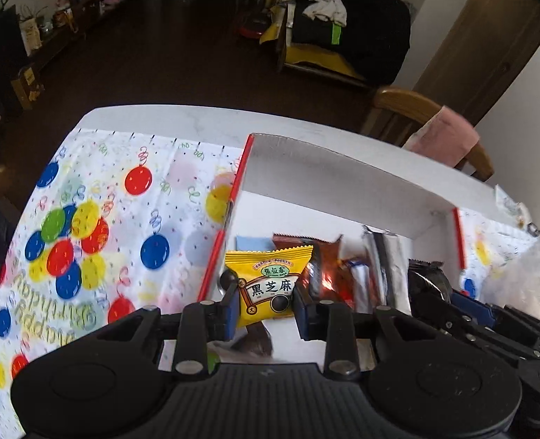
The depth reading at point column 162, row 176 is 33.8cm.
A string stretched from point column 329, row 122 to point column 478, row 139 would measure 108.0cm.
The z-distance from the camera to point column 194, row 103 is 141.5cm.
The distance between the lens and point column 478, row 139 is 55.0cm.
